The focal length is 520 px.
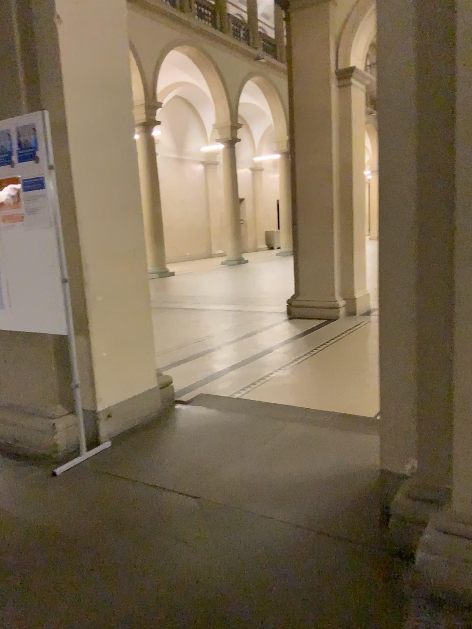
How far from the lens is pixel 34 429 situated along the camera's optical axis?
3.21 metres

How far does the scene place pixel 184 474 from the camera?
2758 mm

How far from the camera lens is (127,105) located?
3250 millimetres

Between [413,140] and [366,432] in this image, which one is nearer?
[413,140]

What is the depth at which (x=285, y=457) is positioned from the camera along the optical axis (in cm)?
289

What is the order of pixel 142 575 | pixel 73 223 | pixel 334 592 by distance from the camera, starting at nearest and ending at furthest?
pixel 334 592, pixel 142 575, pixel 73 223

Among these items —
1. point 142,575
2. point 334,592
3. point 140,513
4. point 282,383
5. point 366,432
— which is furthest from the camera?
point 282,383

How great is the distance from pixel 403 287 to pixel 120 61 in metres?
2.25

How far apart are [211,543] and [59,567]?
598mm

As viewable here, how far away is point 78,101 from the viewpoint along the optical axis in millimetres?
2992

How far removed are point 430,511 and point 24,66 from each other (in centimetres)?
304

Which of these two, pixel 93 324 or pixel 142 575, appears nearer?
pixel 142 575

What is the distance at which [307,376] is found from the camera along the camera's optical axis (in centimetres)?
430

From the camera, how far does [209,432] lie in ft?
10.8

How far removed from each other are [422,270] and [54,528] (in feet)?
6.21

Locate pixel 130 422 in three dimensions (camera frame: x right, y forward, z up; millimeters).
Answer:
(-678, 3379, -745)

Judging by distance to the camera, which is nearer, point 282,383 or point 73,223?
point 73,223

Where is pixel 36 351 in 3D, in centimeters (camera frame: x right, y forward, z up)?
(-124, 327, -27)

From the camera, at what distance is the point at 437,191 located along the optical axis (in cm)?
183

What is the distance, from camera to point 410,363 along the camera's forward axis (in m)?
2.08

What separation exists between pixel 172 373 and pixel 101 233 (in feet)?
5.42

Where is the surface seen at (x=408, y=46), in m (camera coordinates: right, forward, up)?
(0.65, 1.94, 0.97)

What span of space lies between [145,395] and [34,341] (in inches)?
31.2
